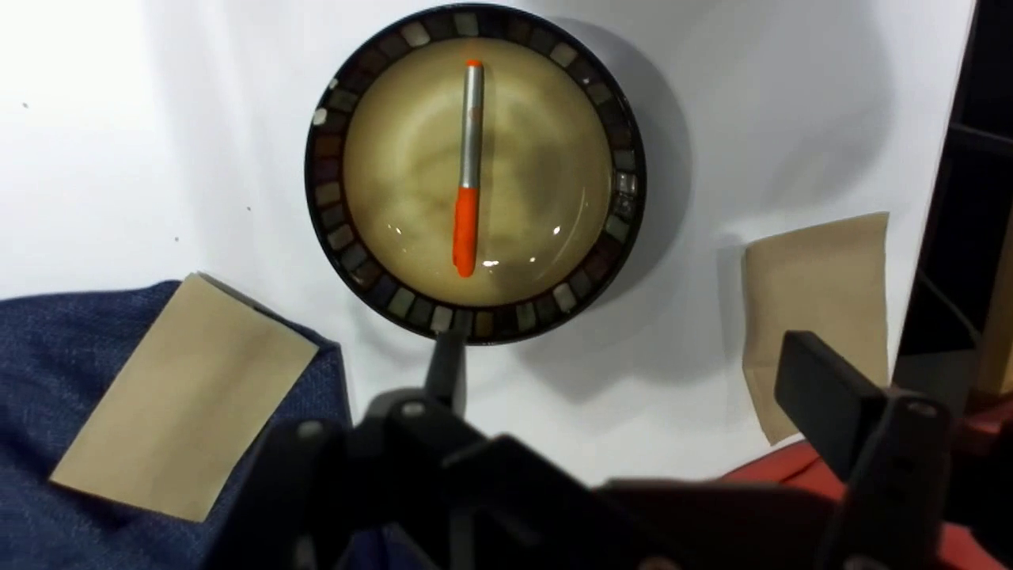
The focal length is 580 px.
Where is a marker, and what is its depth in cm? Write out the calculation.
Position in the image: (465, 208)
Edge pixels: (463, 276), (473, 60)
Span in the image = sqrt((473 - 463)^2 + (276 - 60)^2) = 216 px
Physical span ≈ 13.8 cm
Depth = focal length * physical span / span in the image = 580 * 13.8 / 216 = 37.1 cm
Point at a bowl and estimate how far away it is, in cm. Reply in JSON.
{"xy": [564, 175], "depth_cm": 38.1}
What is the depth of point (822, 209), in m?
0.407
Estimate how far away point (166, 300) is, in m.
0.414
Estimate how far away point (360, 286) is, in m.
0.359
